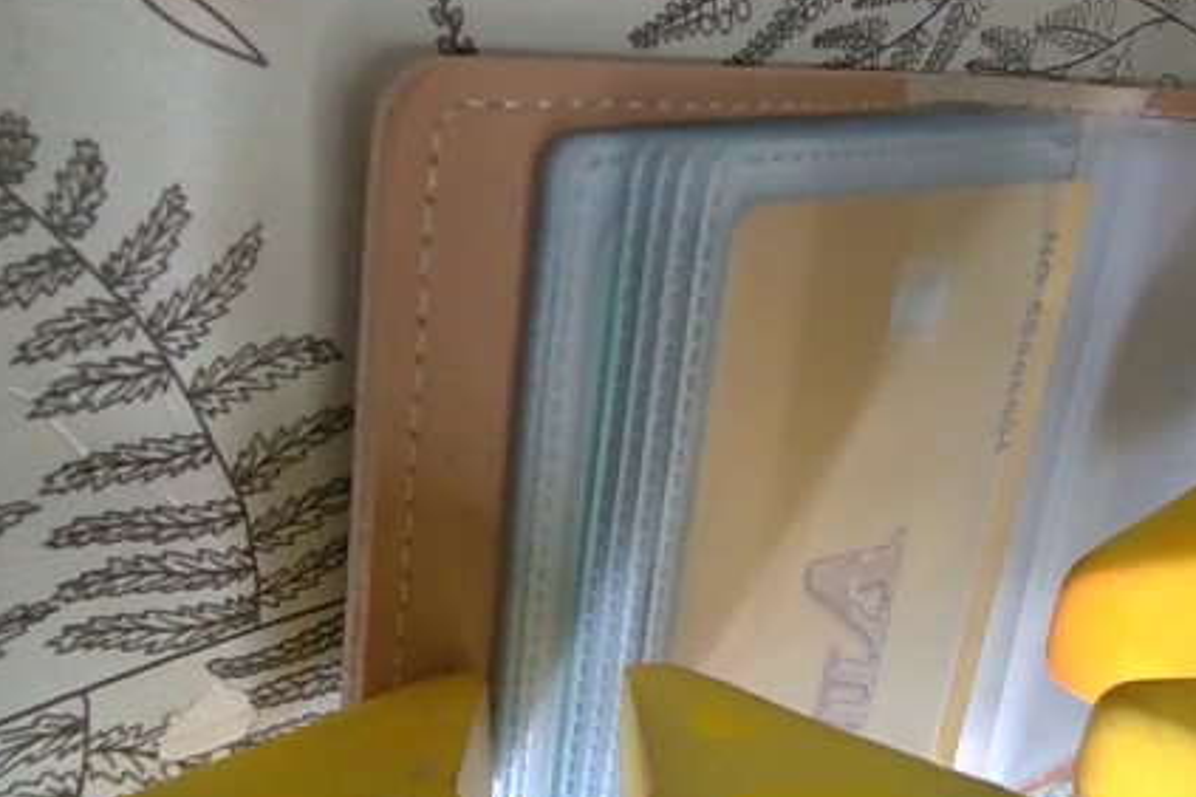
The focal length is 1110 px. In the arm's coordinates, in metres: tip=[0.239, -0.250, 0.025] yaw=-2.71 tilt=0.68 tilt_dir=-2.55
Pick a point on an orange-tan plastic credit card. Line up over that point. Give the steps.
Orange-tan plastic credit card: pixel (869, 462)
Where the gripper would land: (557, 722)
Offset right in the picture ≈ 0.036 m
Offset up in the picture ≈ 0.014 m
Picture right, in the arm's axes = (cos(yaw), sin(yaw)) = (cos(-2.71), sin(-2.71)) = (-0.908, -0.418)
Picture up, in the arm's axes = (-sin(yaw), cos(yaw)) = (0.418, -0.908)
Move = offset right × picture right + offset up × picture up = 0.036 × (-0.908, -0.418) + 0.014 × (0.418, -0.908) = (-0.027, -0.028) m
Goal = tip + move = (0.239, -0.250) + (-0.027, -0.028) = (0.212, -0.278) m
Distance to move = √((-0.027)² + (-0.028)²) = 0.039 m
Lined up already (within 0.02 m)? 0.039 ≥ 0.02, so no
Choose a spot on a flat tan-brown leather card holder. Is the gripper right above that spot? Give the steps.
Flat tan-brown leather card holder: pixel (445, 374)
Where the gripper would land: (557, 722)
Offset right in the picture ≈ -0.007 m
Offset up in the picture ≈ 0.033 m
Picture right, in the arm's axes = (cos(yaw), sin(yaw)) = (cos(-2.71), sin(-2.71)) = (-0.908, -0.418)
Picture up, in the arm's axes = (-sin(yaw), cos(yaw)) = (0.418, -0.908)
Move = offset right × picture right + offset up × picture up = -0.007 × (-0.908, -0.418) + 0.033 × (0.418, -0.908) = (0.020, -0.027) m
Goal = tip + move = (0.239, -0.250) + (0.020, -0.027) = (0.259, -0.277) m
Distance to move = √(0.020² + (-0.027)²) = 0.034 m
Lined up (within 0.02 m)? 0.034 ≥ 0.02, so no
